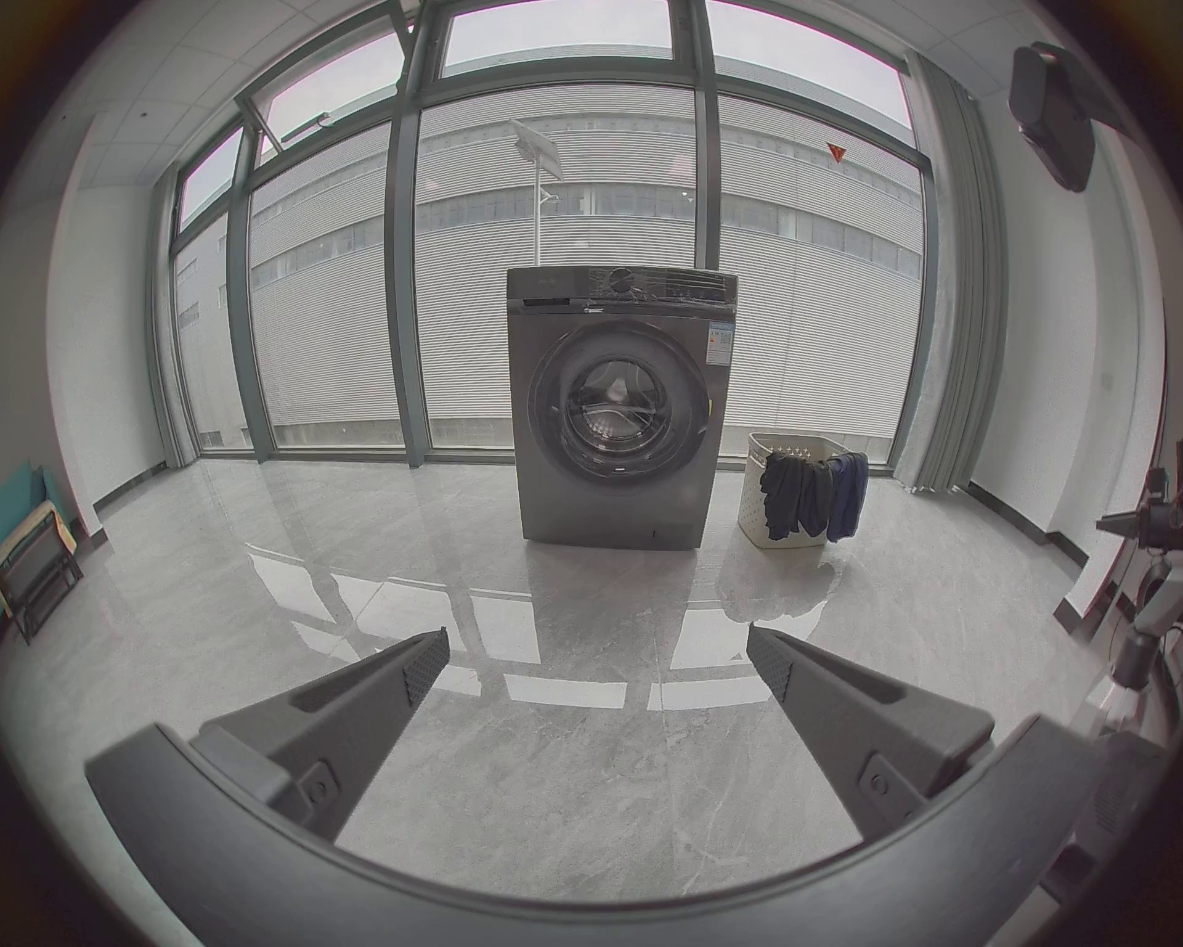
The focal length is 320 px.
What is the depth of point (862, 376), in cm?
145.8
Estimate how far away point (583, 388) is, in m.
0.839
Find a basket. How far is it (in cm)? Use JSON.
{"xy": [811, 449], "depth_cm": 110.3}
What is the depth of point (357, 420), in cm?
169.8
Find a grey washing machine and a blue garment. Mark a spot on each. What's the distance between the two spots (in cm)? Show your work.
Grey washing machine: pixel (618, 353), depth: about 78.0 cm
Blue garment: pixel (848, 468), depth: about 85.1 cm
Offset in the image plane: about 80.3 cm
Depth offset = 85.1 - 78.0 = 7.1 cm
Distance = sqrt(offset in the image plane^2 + depth offset^2) = sqrt(80.3^2 + 7.1^2) = 80.6 cm
